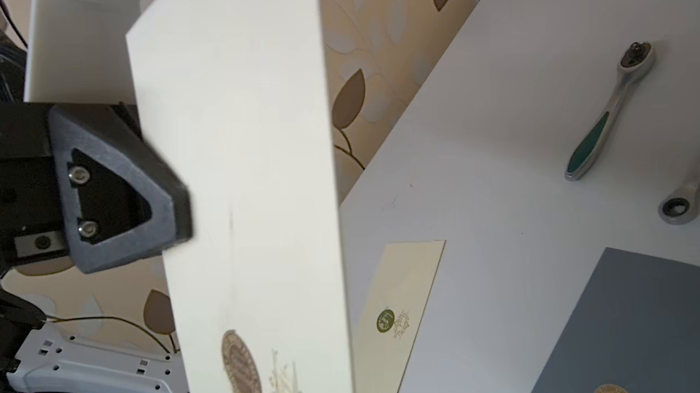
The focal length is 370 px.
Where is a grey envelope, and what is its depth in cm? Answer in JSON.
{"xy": [674, 331], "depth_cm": 25.9}
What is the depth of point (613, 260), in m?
0.311
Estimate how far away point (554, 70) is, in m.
0.466
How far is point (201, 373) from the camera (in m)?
0.154
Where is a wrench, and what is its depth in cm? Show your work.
Location: (637, 61)
Opposite edges: (567, 178), (648, 43)
Span in pixels = sqrt((648 - 567)^2 + (178 - 43)^2) = 157 px
Actual span ≈ 14.7 cm
Depth = focal length * actual span / span in pixels = 370 * 14.7 / 157 = 34.6 cm
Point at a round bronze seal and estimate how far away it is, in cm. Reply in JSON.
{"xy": [242, 372], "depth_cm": 12.2}
